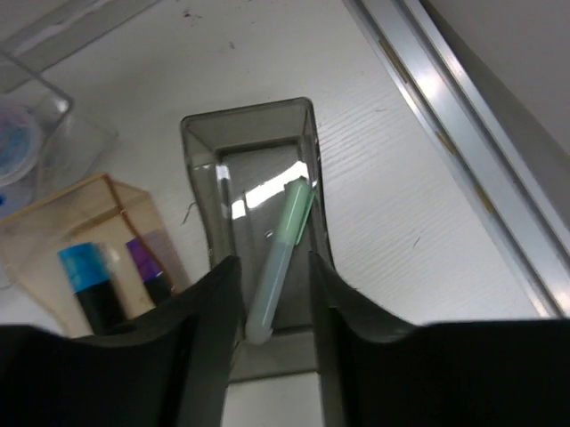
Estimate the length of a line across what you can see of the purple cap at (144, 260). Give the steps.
Real size ≈ 3.1 cm
Endpoints: (134, 240), (153, 278)
Apparent size = √((153 − 134)² + (278 − 240)²) = 42 px
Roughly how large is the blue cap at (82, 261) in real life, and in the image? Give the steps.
Real size ≈ 3.2 cm
Endpoints: (75, 245), (92, 285)
Apparent size = √((92 − 75)² + (285 − 245)²) = 43 px
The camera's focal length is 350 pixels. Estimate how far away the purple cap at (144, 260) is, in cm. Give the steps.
Depth = focal length × real size / apparent size = 350 × 3.1 / 42 = 25.8 cm
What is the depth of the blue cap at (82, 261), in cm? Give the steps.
Depth = focal length × real size / apparent size = 350 × 3.2 / 43 = 26.0 cm
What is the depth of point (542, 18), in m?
0.233
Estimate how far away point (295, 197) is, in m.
0.256
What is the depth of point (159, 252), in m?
0.258
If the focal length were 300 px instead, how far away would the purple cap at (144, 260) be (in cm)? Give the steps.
Depth = focal length × real size / apparent size = 300 × 3.1 / 42 = 22.1 cm
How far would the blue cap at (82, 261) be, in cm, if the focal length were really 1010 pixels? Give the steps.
Depth = focal length × real size / apparent size = 1010 × 3.2 / 43 = 75.2 cm
